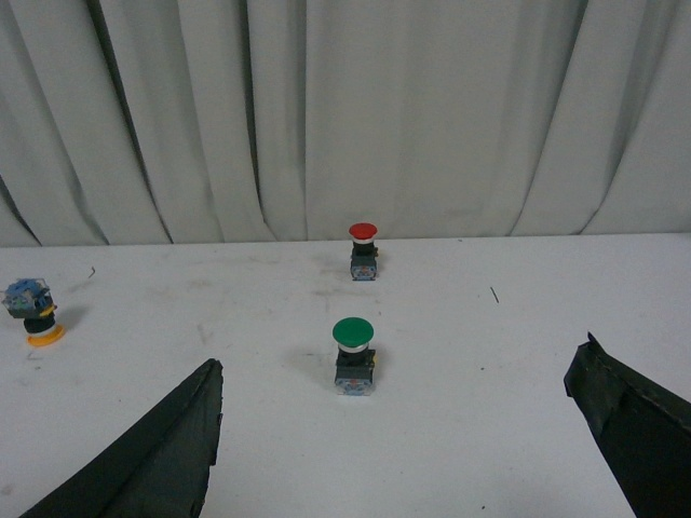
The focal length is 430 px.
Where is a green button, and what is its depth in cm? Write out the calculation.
Position in the image: (353, 331)
Edges: (333, 332), (373, 332)
Apparent size = 373 − 333 = 40 px
True size ≈ 3.7 cm
Distance = focal length × true size / apparent size = 430 × 3.7 / 40 = 39.8 cm
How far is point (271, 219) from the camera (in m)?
0.68
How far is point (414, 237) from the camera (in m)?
0.70
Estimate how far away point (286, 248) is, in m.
0.69
